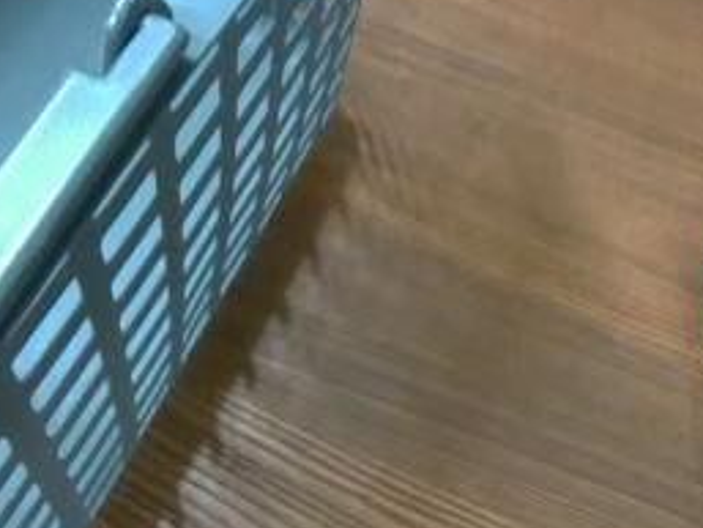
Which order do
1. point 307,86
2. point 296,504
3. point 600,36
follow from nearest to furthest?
1. point 307,86
2. point 296,504
3. point 600,36

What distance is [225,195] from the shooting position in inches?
13.06

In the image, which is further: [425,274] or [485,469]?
[425,274]

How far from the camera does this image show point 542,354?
1.527 ft

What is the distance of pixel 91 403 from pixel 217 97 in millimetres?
108

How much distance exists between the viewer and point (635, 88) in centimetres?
56.5

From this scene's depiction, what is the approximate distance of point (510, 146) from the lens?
1.749 ft

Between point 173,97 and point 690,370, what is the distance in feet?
1.12

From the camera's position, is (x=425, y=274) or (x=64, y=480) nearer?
(x=64, y=480)

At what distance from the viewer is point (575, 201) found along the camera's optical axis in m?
0.52

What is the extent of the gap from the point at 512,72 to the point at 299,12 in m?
0.28

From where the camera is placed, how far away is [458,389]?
45.2 cm

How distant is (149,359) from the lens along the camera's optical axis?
0.34m

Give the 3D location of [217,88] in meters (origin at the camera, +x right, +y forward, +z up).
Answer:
(-0.037, 0.266, 0.050)

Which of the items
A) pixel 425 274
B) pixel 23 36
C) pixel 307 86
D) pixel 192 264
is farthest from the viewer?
pixel 23 36

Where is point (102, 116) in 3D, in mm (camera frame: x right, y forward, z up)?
(-53, 206, 32)

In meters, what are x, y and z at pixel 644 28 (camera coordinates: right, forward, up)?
(0.203, 0.593, 0.163)

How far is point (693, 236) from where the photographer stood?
50.9 centimetres

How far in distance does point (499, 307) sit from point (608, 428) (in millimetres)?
87

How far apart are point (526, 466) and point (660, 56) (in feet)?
1.02

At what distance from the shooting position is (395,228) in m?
0.50

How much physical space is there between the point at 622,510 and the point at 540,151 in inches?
8.68

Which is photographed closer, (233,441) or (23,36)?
(233,441)
